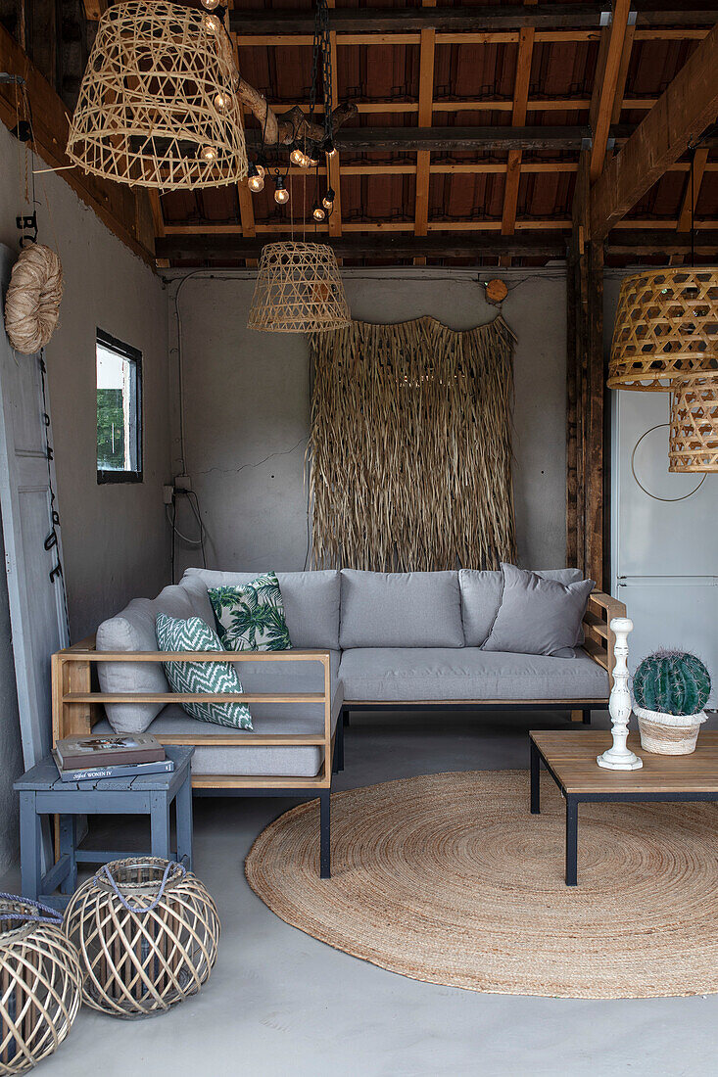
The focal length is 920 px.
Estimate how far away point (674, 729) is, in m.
3.260
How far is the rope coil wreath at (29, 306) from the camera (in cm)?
315.2
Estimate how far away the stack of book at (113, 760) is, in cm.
276.6
